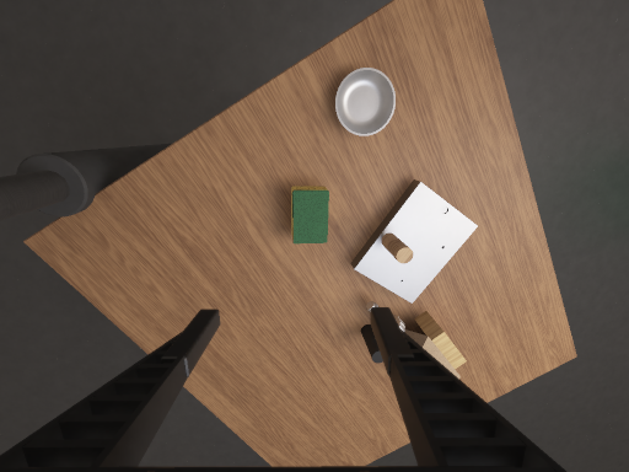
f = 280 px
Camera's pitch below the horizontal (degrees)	69
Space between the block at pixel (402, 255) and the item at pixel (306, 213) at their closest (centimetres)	7.5
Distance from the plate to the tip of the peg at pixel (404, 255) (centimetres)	6.6
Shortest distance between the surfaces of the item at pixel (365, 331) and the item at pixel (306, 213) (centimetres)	21.7
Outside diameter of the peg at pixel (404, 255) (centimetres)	2.7
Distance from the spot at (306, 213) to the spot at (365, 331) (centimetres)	27.9
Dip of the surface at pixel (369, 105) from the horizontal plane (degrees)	0
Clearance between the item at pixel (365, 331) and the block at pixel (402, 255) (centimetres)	8.9
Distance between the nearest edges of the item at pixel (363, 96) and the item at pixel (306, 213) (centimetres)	9.1
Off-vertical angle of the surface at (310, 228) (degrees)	90
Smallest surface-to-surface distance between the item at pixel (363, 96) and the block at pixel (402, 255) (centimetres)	10.5
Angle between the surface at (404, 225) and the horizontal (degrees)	0
